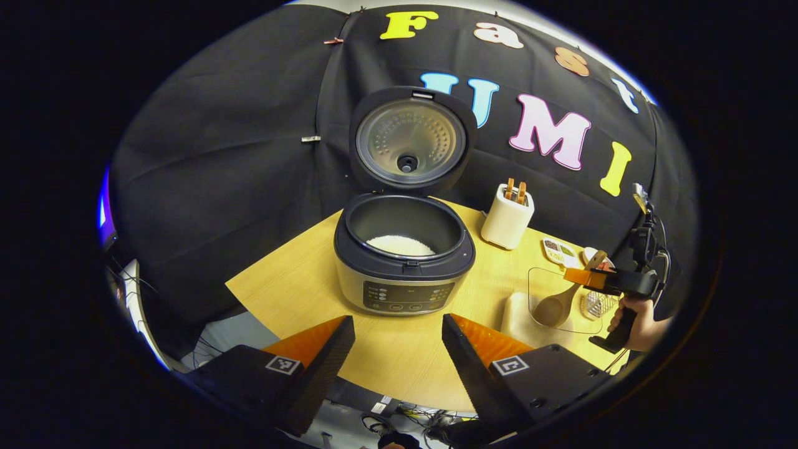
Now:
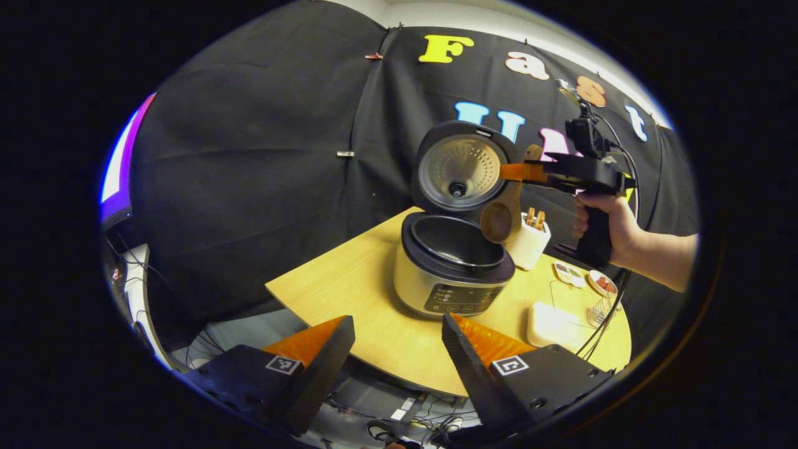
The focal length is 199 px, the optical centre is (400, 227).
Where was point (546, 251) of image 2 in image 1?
[531, 226]
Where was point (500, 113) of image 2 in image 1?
[471, 81]
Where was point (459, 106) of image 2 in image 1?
[425, 77]
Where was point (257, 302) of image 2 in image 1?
hidden
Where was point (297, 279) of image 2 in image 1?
[253, 275]
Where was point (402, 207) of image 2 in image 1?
hidden
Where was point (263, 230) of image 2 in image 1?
[236, 227]
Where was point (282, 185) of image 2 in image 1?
[247, 180]
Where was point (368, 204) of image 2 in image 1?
[343, 185]
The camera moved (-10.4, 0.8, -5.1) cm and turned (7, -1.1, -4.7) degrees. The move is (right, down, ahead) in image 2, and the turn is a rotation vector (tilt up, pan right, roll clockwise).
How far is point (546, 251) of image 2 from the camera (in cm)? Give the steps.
Same point in image 1: (531, 226)
Lens distortion: too large to triangulate
Estimated depth ~ 77.5 cm
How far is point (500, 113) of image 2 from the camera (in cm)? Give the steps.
Same point in image 1: (471, 81)
Lens distortion: too large to triangulate
Estimated depth ~ 68.7 cm
